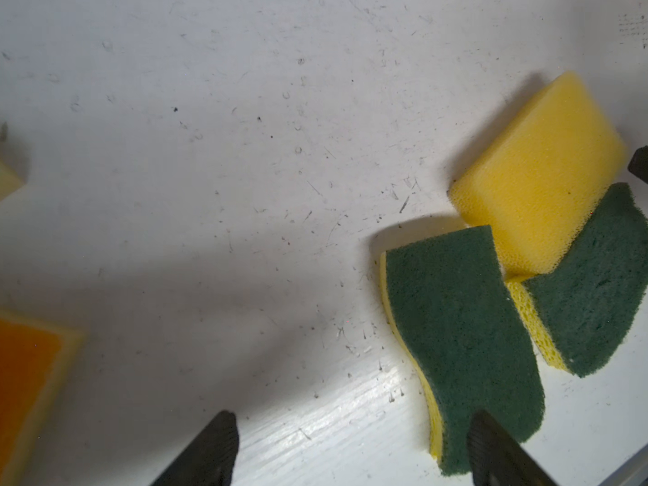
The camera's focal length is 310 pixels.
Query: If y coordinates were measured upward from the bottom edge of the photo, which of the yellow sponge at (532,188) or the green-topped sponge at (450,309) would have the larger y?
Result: the yellow sponge
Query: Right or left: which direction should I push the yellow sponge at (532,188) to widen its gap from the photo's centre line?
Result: right
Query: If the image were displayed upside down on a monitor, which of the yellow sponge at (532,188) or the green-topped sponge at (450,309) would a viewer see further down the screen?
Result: the yellow sponge
